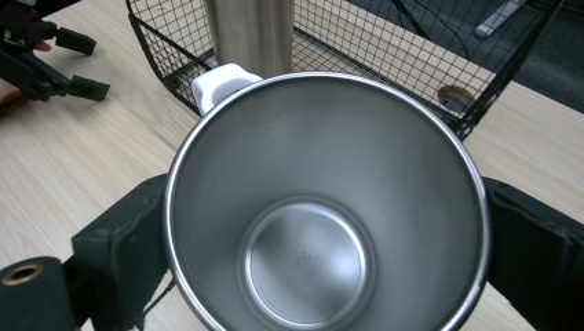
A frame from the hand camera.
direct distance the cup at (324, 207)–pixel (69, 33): 43.4cm
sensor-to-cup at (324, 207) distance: 12.0cm
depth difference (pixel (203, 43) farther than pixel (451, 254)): 35.0cm
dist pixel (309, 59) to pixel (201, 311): 40.2cm
